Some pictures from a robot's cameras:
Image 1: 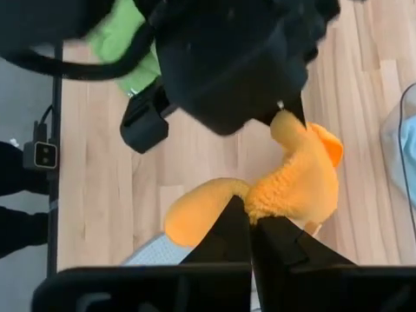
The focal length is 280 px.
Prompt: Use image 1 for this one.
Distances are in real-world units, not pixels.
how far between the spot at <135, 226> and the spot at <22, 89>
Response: 1625 mm

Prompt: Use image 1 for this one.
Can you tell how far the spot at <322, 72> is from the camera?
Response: 436 mm

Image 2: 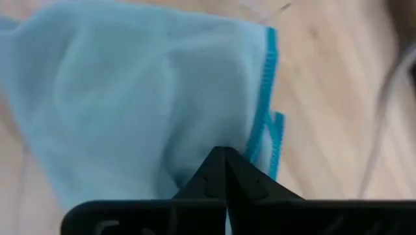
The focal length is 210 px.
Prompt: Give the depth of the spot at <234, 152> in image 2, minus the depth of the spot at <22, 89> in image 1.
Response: -1598 mm

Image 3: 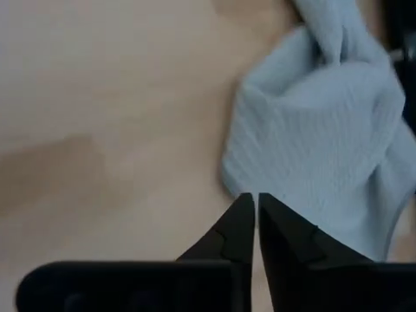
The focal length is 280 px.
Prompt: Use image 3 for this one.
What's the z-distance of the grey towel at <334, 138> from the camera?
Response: 234 mm

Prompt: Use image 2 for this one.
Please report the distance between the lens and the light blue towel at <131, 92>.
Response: 128 mm

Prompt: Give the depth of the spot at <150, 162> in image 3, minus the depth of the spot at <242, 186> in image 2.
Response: 97 mm

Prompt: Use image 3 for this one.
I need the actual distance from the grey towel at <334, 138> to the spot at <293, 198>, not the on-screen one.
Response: 64 mm

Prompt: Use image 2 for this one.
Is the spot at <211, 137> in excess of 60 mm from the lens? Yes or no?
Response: Yes

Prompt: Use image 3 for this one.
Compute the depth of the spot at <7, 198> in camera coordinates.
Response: 130 mm

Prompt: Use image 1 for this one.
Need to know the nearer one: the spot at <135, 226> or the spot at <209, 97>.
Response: The spot at <209, 97>

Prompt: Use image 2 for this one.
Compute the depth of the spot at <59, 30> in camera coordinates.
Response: 119 mm

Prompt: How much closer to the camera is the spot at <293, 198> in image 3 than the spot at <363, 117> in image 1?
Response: 187 mm

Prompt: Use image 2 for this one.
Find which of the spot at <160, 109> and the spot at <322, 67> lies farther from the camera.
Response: The spot at <322, 67>

